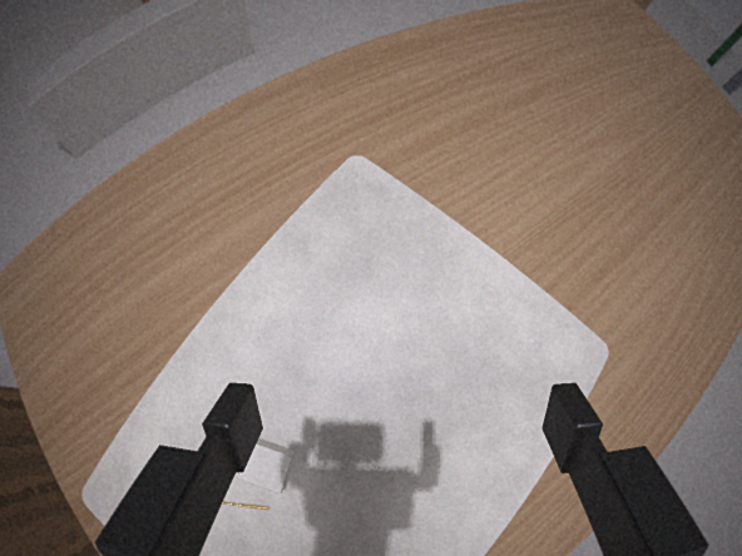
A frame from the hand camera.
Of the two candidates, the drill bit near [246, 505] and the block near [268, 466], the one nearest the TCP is the block.
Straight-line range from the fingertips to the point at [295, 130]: 38.1 centimetres.
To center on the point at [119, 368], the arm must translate left.
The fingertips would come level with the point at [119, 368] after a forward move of 17.2 centimetres.
